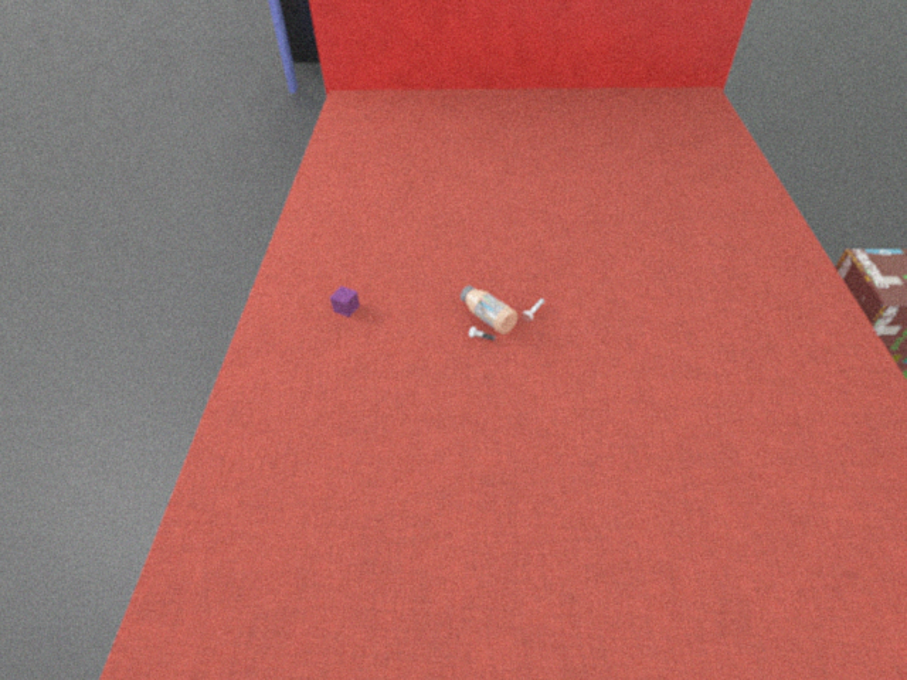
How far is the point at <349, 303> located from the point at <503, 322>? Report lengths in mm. 272
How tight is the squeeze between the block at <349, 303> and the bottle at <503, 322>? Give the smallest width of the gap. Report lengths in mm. 182
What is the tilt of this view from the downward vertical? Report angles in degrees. 43
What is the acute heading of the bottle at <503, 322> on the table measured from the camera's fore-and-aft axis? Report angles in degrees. 41
